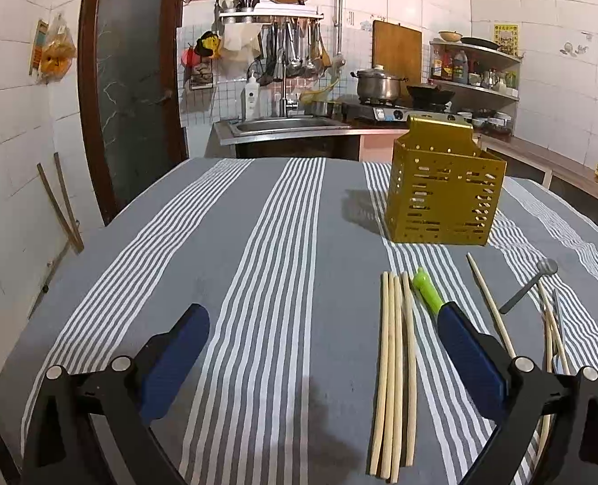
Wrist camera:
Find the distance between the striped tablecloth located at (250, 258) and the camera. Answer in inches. 13 inches.
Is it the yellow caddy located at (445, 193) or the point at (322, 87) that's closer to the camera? The yellow caddy located at (445, 193).
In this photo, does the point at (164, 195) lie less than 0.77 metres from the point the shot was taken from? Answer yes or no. Yes.
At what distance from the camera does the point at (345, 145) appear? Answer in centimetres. 124 centimetres.
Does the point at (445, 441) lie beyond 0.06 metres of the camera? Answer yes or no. Yes.
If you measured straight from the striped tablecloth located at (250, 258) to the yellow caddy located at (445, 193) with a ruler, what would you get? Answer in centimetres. 26 centimetres.
